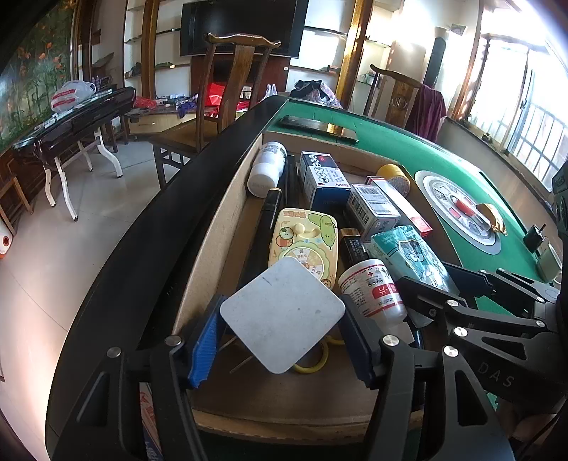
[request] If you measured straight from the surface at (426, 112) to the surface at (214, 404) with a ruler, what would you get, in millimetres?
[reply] 1455 millimetres.
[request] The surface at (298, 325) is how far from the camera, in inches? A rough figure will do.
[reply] 4 inches.
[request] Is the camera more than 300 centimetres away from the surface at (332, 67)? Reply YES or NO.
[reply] NO.
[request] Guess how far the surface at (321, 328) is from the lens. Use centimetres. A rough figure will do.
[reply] 9 centimetres.
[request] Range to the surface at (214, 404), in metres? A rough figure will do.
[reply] 0.09 metres.
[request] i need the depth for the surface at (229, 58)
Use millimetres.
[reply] 1578 millimetres.
